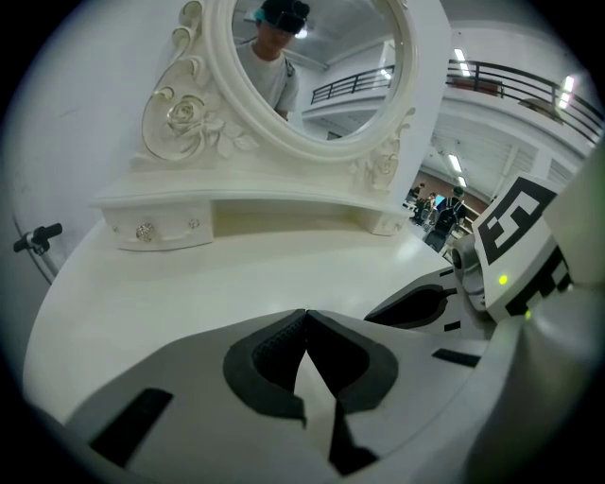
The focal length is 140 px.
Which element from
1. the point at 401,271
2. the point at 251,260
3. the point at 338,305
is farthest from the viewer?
the point at 401,271

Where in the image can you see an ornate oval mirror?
[312,76]

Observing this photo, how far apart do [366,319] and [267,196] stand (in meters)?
0.198

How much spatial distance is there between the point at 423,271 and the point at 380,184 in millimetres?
303

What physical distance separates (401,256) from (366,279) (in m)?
0.178

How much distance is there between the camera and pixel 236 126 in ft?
0.652

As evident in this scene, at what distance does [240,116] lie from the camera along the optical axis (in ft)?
0.614

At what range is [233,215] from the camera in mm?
283

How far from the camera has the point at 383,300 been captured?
196 millimetres

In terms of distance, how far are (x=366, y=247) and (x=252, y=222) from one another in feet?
0.850

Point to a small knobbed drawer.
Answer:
[155, 231]

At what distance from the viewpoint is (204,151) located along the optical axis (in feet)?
0.652

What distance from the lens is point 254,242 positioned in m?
0.234

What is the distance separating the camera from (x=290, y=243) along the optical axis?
0.257 m

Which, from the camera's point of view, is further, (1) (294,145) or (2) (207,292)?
(1) (294,145)

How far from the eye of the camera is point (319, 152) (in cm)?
28.4

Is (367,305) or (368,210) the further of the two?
(368,210)

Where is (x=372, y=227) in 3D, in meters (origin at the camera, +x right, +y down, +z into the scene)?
(0.191, -0.033, 0.380)

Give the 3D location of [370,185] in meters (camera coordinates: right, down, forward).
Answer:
(0.208, -0.171, 0.419)
